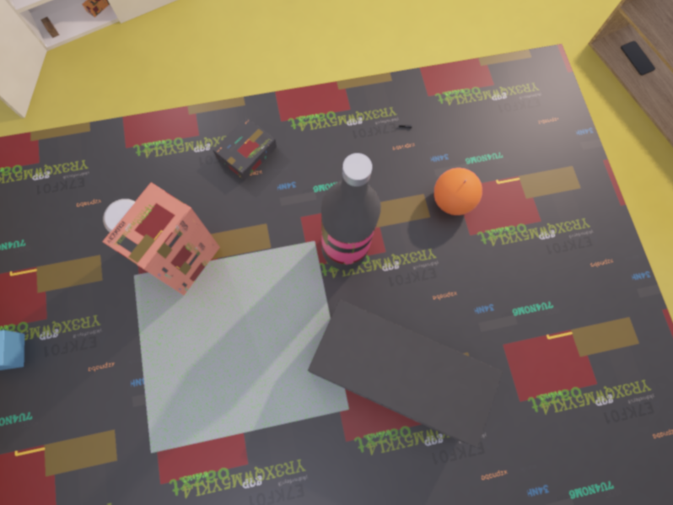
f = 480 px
**Find the distance between pixel column 171, row 202 and the camera.
(A) 60.8 cm (B) 132.7 cm**
(A)

**Give the depth of the box located at column 164, row 239 relative to the camera.
(A) 12.9 cm (B) 27.7 cm (C) 59.5 cm**
(C)

**Looking at this photo, would you say pixel column 590, row 217 is nearer to the camera than the bottle located at column 349, row 215?
(A) No (B) Yes**
(A)

